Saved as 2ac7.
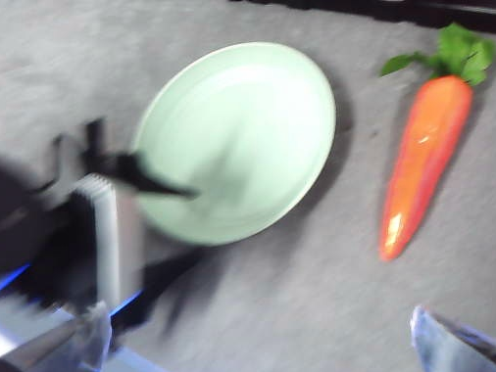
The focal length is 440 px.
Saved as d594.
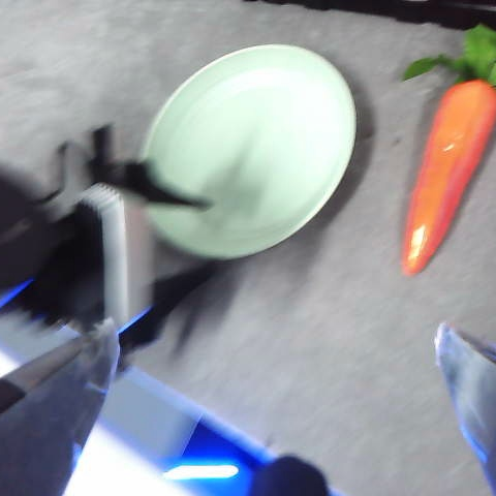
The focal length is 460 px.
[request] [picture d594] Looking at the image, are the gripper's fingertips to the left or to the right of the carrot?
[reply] Left
